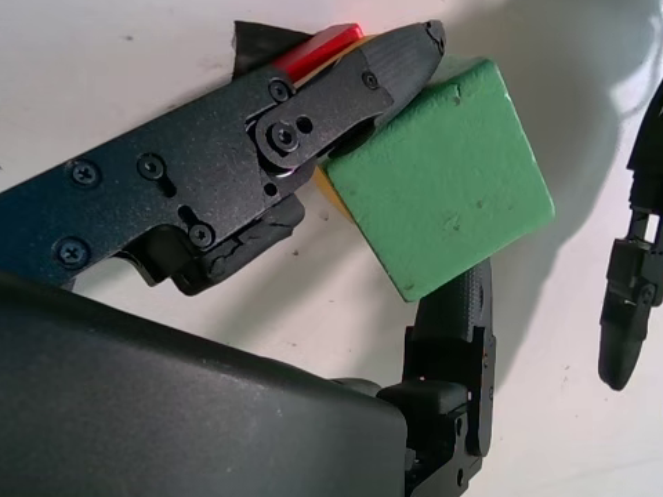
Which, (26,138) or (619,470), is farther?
(619,470)

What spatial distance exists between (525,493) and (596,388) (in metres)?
0.099

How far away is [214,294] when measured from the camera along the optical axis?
0.951ft

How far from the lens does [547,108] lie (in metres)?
0.301

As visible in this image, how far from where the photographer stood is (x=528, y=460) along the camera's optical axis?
0.390 m

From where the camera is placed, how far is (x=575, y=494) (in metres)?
0.416

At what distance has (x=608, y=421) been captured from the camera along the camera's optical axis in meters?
0.397

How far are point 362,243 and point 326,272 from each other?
26mm

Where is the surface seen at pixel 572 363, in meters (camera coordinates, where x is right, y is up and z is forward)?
(0.170, -0.081, 0.369)

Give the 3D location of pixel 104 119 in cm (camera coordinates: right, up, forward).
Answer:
(-10.2, 5.8, 25.1)

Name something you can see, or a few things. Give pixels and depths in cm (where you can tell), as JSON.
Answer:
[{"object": "green block", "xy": [442, 181]}, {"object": "red block", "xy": [321, 46], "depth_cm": 21.5}]

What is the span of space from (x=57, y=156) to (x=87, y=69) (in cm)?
4.1

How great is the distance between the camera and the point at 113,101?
250 mm

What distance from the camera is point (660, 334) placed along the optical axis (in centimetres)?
38.1

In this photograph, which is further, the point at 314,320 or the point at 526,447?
the point at 526,447

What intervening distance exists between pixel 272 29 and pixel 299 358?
17.5cm

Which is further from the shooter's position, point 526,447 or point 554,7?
point 526,447

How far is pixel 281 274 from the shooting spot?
11.63 inches
